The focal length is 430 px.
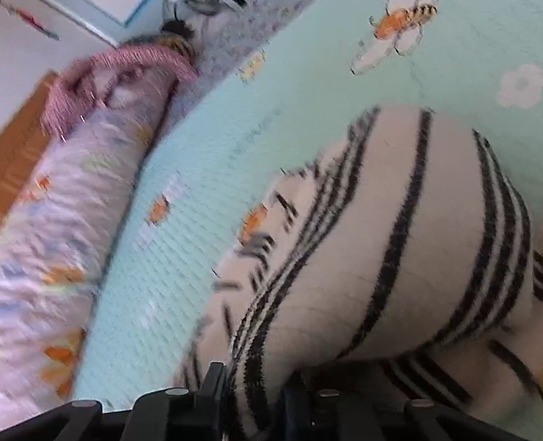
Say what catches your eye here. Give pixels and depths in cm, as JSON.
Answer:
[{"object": "bed", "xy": [540, 2], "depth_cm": 34.1}]

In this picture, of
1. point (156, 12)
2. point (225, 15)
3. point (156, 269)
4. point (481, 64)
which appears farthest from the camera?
point (156, 12)

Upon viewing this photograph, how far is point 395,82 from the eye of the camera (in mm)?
468

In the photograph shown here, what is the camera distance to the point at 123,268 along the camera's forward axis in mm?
877

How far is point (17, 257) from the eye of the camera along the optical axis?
0.859m

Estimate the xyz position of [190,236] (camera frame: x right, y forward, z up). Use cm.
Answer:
(-13.0, 68.1, -2.5)

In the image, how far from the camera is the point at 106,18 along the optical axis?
2392 mm

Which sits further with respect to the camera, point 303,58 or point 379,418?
point 303,58

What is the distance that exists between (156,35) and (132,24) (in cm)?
101.7

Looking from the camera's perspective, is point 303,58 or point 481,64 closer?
point 481,64

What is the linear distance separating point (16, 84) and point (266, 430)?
223.0 centimetres

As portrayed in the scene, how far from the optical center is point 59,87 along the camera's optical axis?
115.1 cm

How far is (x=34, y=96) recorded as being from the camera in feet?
5.549

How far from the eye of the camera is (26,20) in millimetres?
2011

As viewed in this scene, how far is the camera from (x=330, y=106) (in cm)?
55.7

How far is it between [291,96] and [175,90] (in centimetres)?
102.0

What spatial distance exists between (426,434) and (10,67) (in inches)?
92.66

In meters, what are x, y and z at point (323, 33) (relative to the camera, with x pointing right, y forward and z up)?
(0.097, 0.739, 0.347)
